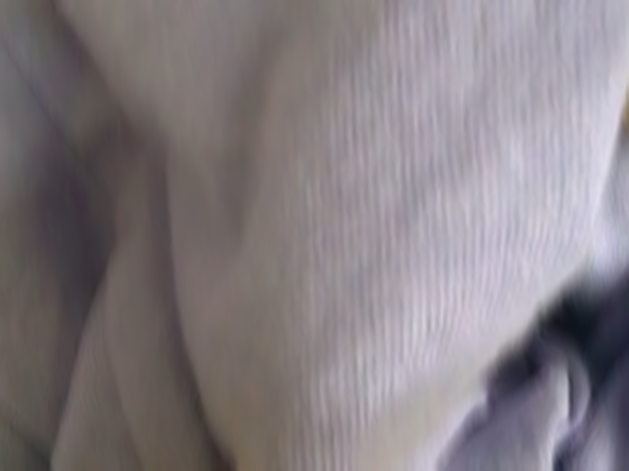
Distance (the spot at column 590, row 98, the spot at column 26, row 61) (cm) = 6.9
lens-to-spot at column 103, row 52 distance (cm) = 8.5
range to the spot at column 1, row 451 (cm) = 11.4
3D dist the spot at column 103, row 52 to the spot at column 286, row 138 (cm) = 2.7
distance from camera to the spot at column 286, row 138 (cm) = 6.9
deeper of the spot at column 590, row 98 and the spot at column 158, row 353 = spot at column 158, row 353
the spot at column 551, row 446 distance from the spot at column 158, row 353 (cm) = 5.1
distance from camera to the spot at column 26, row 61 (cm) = 10.7
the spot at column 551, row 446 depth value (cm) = 11.5
